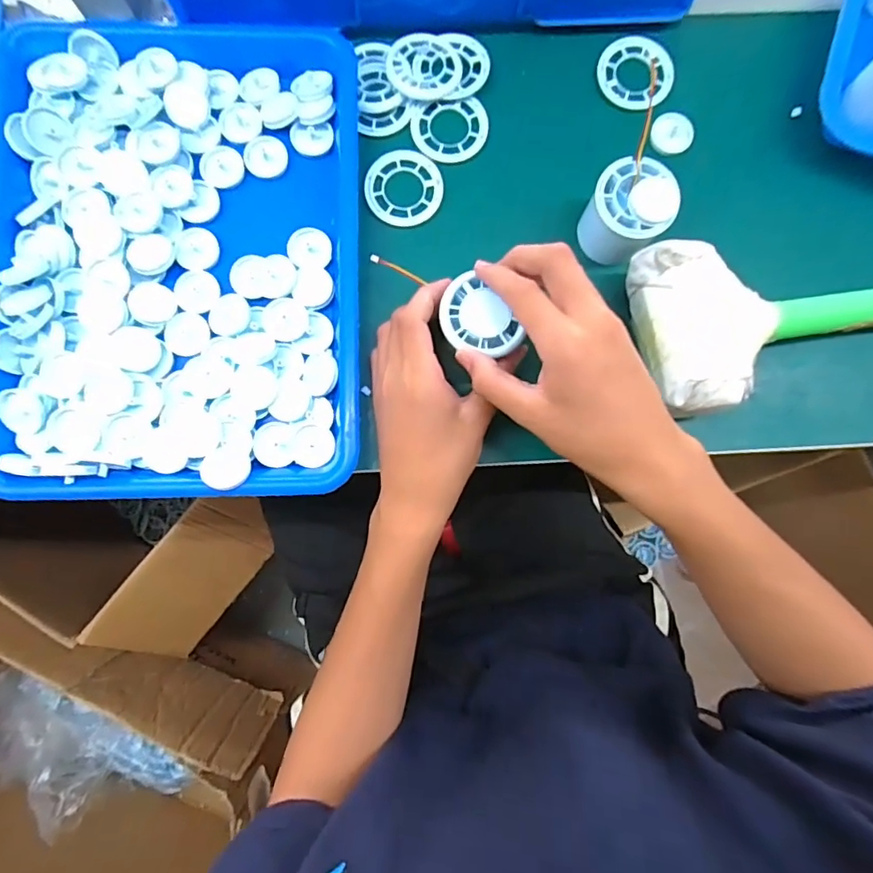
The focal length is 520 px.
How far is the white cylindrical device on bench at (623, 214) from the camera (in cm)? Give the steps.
Edge pixels: (626, 156), (626, 262)
True size: about 7.5 cm
Apparent size = 262 - 156 = 106 px
Depth = focal length * true size / apparent size = 520 * 7.5 / 106 = 36.8 cm
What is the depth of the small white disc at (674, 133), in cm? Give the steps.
Edge pixels: (650, 134), (694, 134)
True size: about 3.4 cm
Apparent size = 694 - 650 = 44 px
Depth = focal length * true size / apparent size = 520 * 3.4 / 44 = 40.2 cm
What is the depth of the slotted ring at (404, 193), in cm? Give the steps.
Edge pixels: (363, 188), (444, 188)
True size: about 6.1 cm
Apparent size = 444 - 363 = 81 px
Depth = focal length * true size / apparent size = 520 * 6.1 / 81 = 39.2 cm
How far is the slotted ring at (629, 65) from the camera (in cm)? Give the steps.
Edge pixels: (595, 73), (674, 73)
True size: about 6.1 cm
Apparent size = 674 - 595 = 79 px
Depth = focal length * true size / apparent size = 520 * 6.1 / 79 = 40.2 cm
